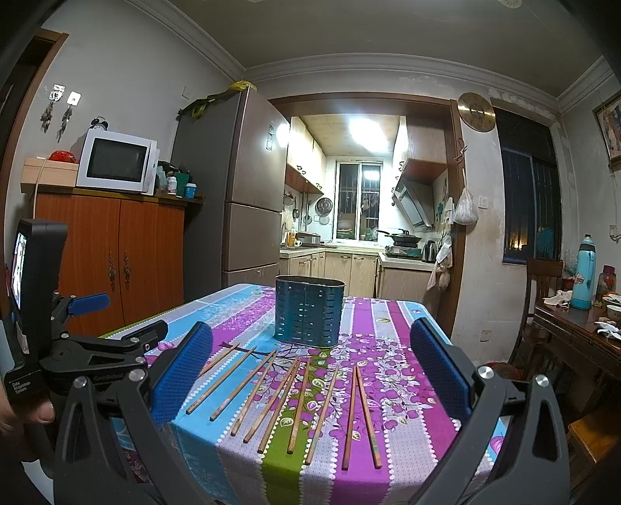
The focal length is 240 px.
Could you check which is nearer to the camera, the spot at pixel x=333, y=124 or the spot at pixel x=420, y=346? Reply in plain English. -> Looking at the spot at pixel x=333, y=124 and the spot at pixel x=420, y=346, the camera sits closer to the spot at pixel x=420, y=346.
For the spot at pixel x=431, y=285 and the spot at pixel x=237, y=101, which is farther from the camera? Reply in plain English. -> In terms of distance to the camera, between the spot at pixel x=431, y=285 and the spot at pixel x=237, y=101 the larger belongs to the spot at pixel x=431, y=285.
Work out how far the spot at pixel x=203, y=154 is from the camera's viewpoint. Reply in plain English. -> From the viewpoint of this photo, the spot at pixel x=203, y=154 is 1.18 m away.
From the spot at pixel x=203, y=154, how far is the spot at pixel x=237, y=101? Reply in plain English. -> The direct distance between the spot at pixel x=203, y=154 and the spot at pixel x=237, y=101 works out to 0.36 m.
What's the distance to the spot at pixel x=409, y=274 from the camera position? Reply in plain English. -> The depth of the spot at pixel x=409, y=274 is 1.79 m.
